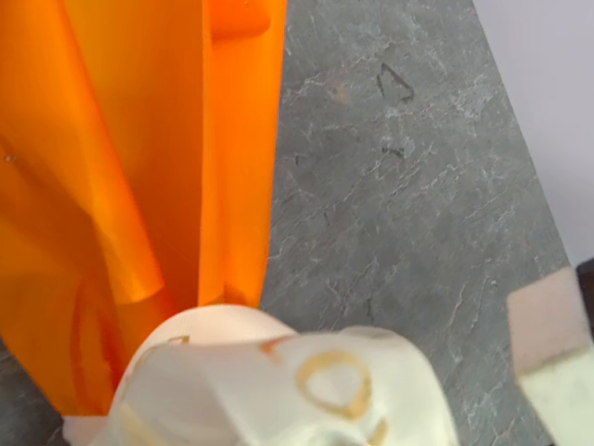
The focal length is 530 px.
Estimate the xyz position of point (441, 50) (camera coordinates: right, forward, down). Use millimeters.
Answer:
(145, 504, -161)

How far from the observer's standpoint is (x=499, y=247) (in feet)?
1.53

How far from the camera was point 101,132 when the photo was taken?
0.16m

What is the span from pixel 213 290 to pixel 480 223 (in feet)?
1.11

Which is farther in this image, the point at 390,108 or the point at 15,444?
the point at 390,108

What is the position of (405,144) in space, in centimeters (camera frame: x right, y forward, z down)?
(8.8, 41.3, -5.9)

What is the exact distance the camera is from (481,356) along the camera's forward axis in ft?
1.30

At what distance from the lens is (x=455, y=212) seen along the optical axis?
1.419 ft

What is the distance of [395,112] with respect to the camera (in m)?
0.42

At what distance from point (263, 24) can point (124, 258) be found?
99mm

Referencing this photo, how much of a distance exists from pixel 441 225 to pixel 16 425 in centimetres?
30.3

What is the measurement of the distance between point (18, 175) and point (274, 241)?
0.15 metres

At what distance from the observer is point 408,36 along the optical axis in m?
0.47

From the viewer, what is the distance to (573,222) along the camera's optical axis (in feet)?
1.96

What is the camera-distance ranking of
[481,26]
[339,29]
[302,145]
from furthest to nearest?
[481,26], [339,29], [302,145]

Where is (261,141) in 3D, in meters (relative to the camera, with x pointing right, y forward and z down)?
(-0.012, 0.207, -0.030)

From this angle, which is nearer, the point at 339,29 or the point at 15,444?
the point at 15,444

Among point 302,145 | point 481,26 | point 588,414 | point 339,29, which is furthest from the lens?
point 481,26

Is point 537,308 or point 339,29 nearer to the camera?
point 537,308

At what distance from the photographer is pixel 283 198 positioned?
0.31m

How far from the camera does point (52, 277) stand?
17.7 cm

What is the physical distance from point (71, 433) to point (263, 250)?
8.2 cm
